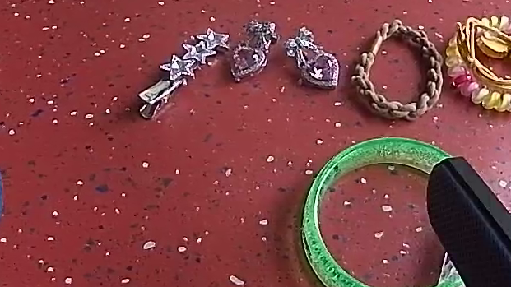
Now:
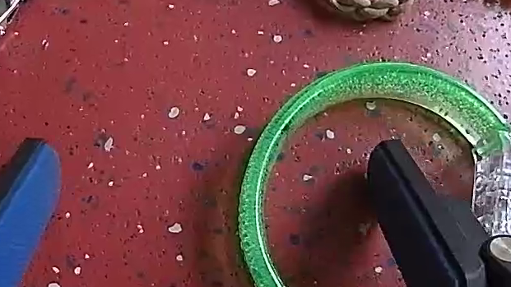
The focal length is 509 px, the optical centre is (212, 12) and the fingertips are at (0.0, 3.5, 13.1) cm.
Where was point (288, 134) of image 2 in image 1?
[338, 177]
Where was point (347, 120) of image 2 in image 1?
[375, 174]
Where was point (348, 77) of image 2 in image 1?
[378, 146]
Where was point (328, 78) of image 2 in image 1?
[366, 145]
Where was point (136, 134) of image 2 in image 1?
[246, 168]
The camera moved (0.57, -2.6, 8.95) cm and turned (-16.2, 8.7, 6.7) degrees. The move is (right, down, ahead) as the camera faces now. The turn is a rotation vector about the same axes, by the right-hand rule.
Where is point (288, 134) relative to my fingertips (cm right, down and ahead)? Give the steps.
Match in image 1: (338, 177)
Lens distortion: too large to triangulate
Depth ≈ 12.5 cm
Right of the camera = (x - centre x) · depth / focal length = (288 - 212) · 12.5 / 509 = 1.9 cm
Down from the camera = (y - centre y) · depth / focal length = (134 - 12) · 12.5 / 509 = 3.0 cm
Offset = (right, down, depth) - fingertips = (1.9, 3.0, 12.5) - (0.0, 3.5, 13.1) = (1.9, -0.5, -0.6) cm
Would closing now pinch that exact spot? yes
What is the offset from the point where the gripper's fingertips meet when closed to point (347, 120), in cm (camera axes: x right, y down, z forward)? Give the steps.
Match in image 1: (375, 174)
Lens distortion: too large to triangulate
Depth ≈ 12.9 cm
Right of the camera ≈ 3.6 cm
Down from the camera ≈ 2.9 cm
Offset = (right, down, depth) - fingertips = (3.6, 2.9, 12.9) - (0.0, 3.5, 13.1) = (3.6, -0.6, -0.2) cm
Would closing now pinch that exact spot? maybe
